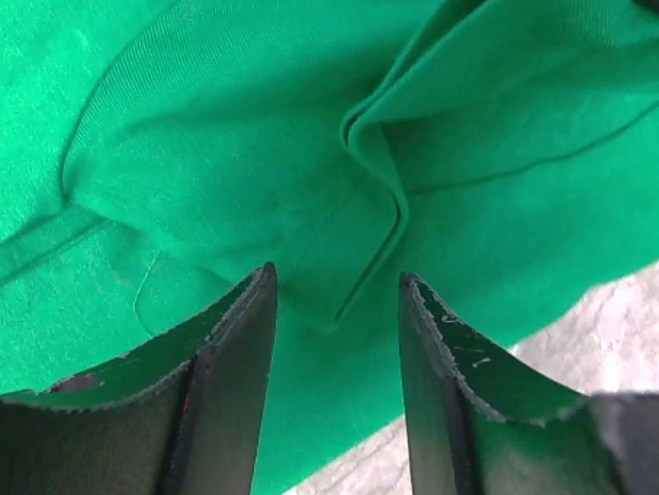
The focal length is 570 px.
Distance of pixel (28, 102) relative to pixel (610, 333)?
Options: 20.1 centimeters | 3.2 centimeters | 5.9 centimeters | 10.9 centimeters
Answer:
20.1 centimeters
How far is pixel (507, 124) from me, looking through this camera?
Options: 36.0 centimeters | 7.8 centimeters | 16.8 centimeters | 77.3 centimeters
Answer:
16.8 centimeters
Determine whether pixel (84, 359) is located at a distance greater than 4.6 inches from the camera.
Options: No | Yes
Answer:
Yes
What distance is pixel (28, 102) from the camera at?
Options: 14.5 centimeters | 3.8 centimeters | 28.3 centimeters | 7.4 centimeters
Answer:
14.5 centimeters
